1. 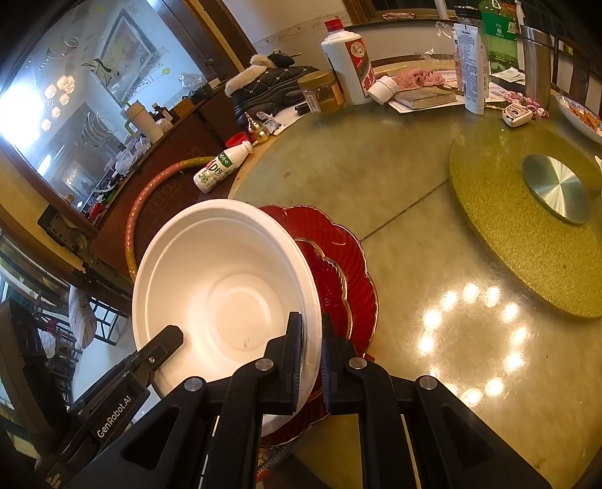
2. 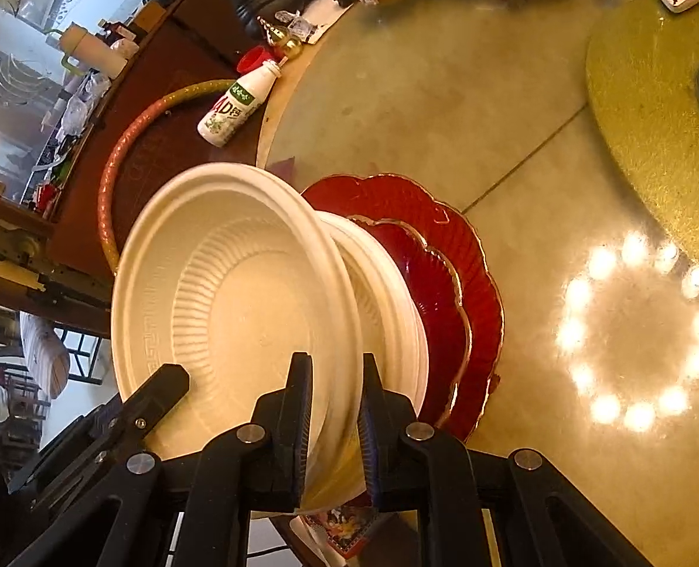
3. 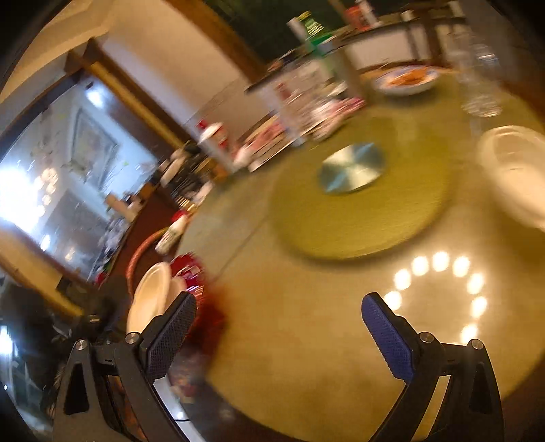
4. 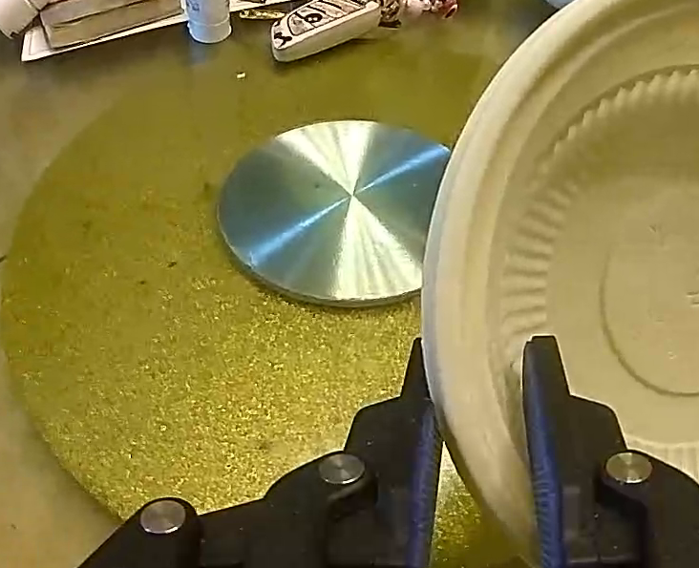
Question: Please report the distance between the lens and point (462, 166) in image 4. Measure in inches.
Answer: 3.9 in

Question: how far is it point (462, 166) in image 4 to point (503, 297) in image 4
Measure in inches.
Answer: 1.5 in

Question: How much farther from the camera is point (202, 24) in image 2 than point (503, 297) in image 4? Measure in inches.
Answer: 33.2 in

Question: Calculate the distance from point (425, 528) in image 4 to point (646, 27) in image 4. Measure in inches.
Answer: 4.4 in

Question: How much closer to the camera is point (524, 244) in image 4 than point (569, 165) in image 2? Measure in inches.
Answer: 3.8 in

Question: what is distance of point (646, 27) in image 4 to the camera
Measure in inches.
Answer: 4.3 in

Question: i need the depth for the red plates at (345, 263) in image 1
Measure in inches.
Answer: 6.2 in

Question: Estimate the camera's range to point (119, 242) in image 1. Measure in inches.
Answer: 31.4 in

